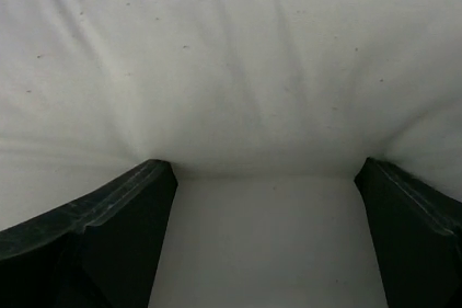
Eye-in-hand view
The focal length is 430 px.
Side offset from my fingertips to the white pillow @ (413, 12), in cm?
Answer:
5.3 cm to the right to line up with the white pillow @ (413, 12).
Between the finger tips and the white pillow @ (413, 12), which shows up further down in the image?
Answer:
The finger tips are further down in the image.
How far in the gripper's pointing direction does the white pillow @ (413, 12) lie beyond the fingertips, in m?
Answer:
0.040 m forward.
